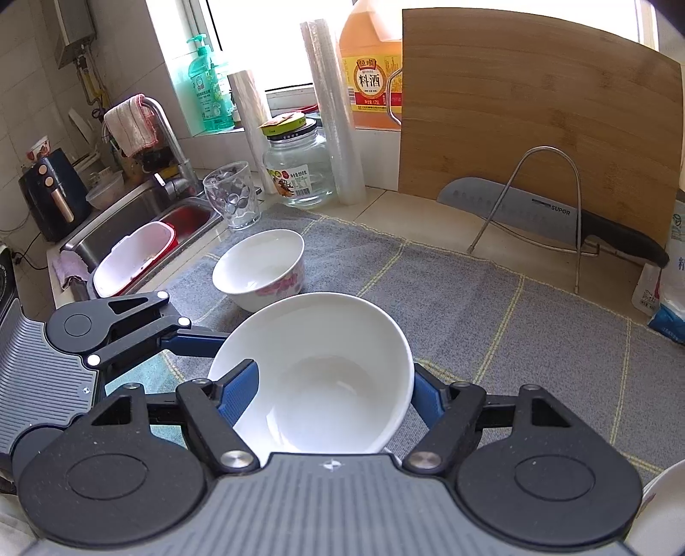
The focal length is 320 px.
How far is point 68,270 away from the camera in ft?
1.896

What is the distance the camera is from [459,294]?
0.320 m

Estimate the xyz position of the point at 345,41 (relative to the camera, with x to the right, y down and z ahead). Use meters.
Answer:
(0.017, -0.373, 0.360)

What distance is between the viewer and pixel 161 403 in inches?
3.19

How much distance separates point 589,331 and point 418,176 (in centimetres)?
26.7

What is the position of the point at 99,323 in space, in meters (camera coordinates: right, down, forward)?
(-0.131, 0.016, 0.143)

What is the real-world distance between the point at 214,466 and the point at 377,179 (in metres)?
0.510

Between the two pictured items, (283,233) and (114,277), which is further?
(114,277)

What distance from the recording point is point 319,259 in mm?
400

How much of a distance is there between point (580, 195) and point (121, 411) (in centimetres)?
37.5

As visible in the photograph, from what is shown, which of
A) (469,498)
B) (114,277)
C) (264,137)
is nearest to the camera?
(469,498)

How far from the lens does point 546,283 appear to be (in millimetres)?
302

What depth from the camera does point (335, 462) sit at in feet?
0.176

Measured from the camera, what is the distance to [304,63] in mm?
564

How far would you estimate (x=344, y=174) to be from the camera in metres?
0.461

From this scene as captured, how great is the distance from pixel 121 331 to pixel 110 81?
51.28 inches

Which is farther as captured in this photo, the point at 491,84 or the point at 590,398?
the point at 491,84

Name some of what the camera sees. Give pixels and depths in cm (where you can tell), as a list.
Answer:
- tumbler (232, 195): 45.5 cm
- glass jar (300, 167)
- sink (129, 222): 87.0 cm
